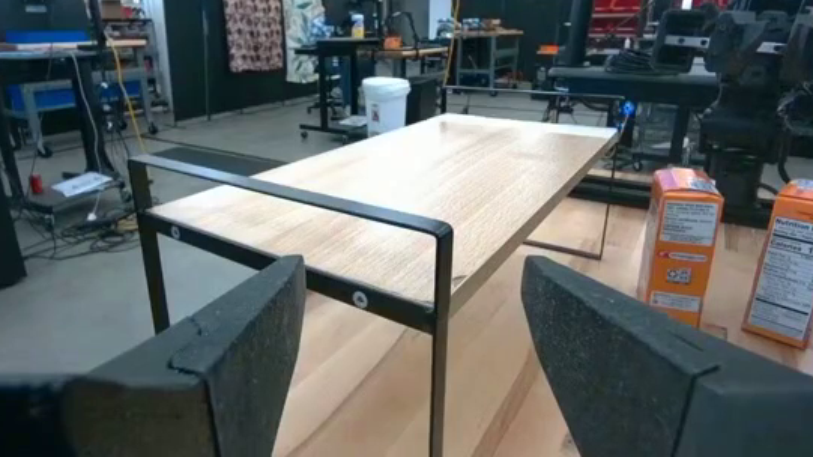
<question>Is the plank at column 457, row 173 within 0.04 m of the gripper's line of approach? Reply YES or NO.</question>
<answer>NO</answer>
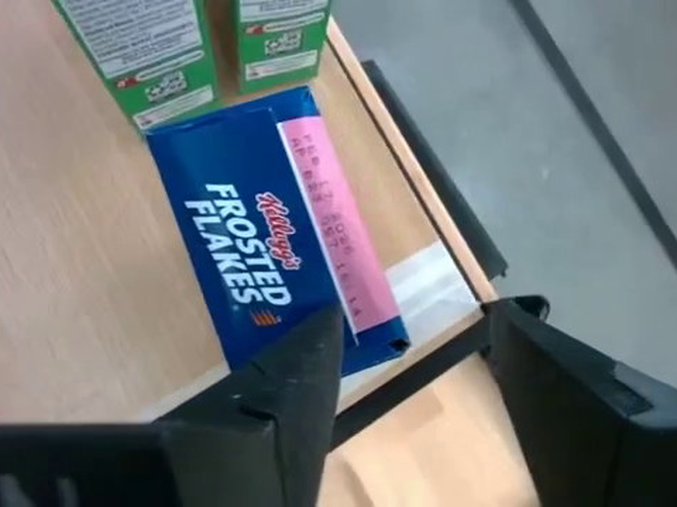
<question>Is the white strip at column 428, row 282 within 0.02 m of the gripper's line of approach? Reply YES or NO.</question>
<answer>NO</answer>
